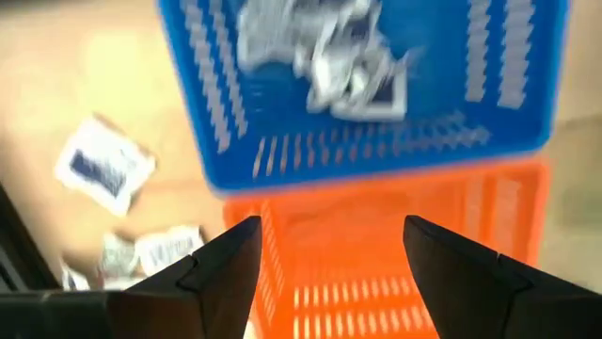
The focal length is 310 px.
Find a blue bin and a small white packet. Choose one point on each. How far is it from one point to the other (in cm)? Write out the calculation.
Blue bin: pixel (483, 79), depth ≈ 15.5 cm
Small white packet: pixel (105, 168), depth ≈ 19.3 cm
Offset in the image plane ≈ 22.3 cm
Depth offset = 19.3 − 15.5 = 3.8 cm
Straight-line distance = √(offset in the image plane² + depth offset²) = √(22.3² + 3.8²) = 22.6 cm
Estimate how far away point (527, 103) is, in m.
0.132
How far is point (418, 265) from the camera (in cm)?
9.4
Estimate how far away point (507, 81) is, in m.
0.140
